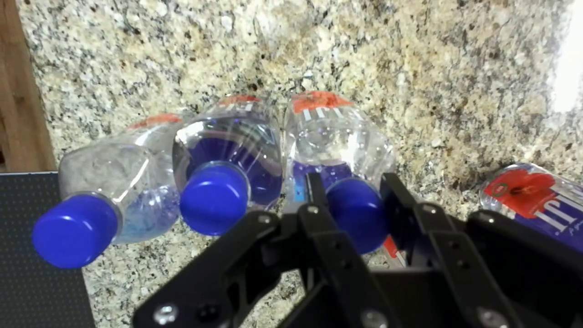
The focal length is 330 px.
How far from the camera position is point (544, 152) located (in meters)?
0.346

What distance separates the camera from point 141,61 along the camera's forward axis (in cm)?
29.7

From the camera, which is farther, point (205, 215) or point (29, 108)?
point (29, 108)

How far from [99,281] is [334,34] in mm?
354

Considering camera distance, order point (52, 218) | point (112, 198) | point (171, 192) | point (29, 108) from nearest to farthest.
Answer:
point (52, 218) < point (112, 198) < point (171, 192) < point (29, 108)

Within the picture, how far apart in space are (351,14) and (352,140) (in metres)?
0.159

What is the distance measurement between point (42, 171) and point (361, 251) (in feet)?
4.612

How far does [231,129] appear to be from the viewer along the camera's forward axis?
179mm

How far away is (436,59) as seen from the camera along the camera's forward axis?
0.311 m

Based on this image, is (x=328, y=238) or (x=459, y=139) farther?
(x=459, y=139)

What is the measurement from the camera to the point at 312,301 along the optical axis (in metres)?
0.085

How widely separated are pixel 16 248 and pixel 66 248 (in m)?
1.517

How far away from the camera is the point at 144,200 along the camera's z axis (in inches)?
7.25

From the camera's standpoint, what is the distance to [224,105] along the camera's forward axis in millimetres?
236

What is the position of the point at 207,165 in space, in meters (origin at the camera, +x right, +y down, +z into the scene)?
(-0.042, 0.000, 0.162)

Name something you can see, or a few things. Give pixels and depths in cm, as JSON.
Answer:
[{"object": "speckled counter", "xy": [204, 54], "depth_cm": 29.9}, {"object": "red-flowered bottle", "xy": [524, 192], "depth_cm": 29.9}, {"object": "blue-capped bottle", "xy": [132, 182], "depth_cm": 18.1}]

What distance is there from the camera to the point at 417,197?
1.160ft

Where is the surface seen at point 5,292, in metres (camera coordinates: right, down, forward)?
(-1.126, 0.500, 1.307)
